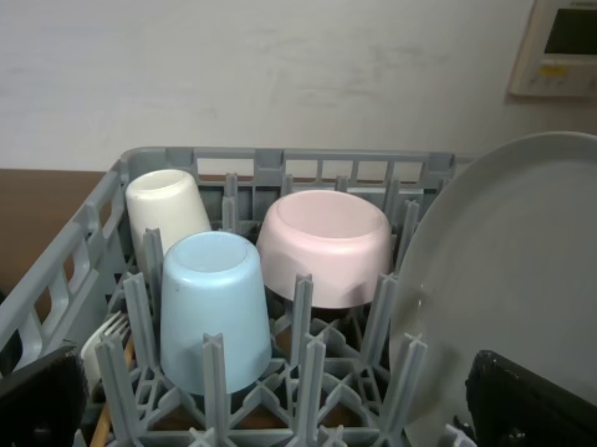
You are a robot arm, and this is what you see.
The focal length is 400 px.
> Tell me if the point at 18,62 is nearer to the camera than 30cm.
no
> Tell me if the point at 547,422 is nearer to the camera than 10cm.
yes
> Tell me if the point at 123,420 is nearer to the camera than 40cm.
yes
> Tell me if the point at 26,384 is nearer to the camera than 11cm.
yes
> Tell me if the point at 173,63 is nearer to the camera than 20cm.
no
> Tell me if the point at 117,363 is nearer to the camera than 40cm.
yes
